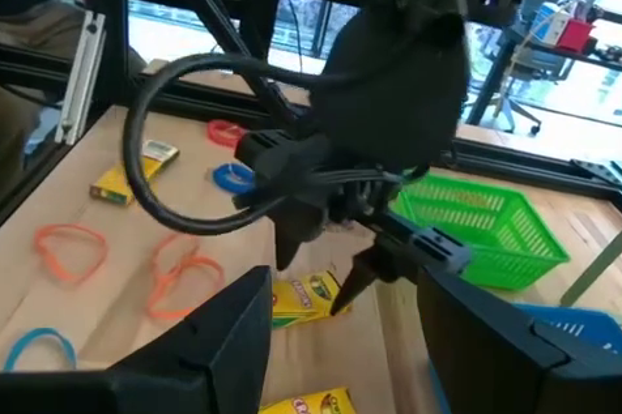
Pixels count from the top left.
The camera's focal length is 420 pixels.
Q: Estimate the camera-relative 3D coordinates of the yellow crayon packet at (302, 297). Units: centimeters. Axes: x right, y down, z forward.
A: (-0.8, 7.2, 33.6)
